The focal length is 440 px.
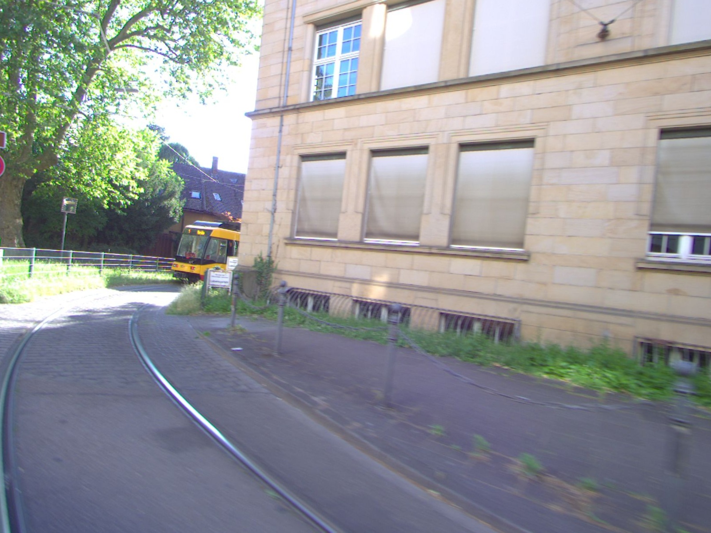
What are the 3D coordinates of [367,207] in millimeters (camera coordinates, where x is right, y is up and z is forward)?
(332, 1599, 12494)

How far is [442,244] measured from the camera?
11.0 meters

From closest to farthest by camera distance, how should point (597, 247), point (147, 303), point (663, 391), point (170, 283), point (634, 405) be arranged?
point (634, 405) → point (663, 391) → point (597, 247) → point (147, 303) → point (170, 283)

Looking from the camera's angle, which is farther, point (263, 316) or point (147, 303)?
point (147, 303)

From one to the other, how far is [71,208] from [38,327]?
16892 millimetres

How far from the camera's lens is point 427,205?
1134cm

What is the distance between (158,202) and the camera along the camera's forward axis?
28.0 metres

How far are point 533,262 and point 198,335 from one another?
722 cm

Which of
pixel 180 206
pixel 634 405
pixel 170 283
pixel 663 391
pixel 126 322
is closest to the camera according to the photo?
pixel 634 405

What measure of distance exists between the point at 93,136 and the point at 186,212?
15443mm

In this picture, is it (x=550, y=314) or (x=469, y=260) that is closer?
(x=550, y=314)

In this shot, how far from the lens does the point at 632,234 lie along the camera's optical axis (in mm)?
8982

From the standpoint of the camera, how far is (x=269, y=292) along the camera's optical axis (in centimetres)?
1355

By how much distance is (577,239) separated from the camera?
950 centimetres

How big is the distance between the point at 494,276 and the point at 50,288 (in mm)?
11110

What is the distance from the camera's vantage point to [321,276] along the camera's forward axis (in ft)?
42.2

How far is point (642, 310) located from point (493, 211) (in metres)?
3.67

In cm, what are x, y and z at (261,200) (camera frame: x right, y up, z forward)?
(-308, 208, 1438)

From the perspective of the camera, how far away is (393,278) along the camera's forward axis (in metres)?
11.7

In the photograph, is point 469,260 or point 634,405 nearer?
point 634,405

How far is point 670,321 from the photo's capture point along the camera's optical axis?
8541mm

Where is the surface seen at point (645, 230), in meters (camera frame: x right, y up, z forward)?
(5.70, 0.68, 8.88)

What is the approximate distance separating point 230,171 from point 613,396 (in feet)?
128
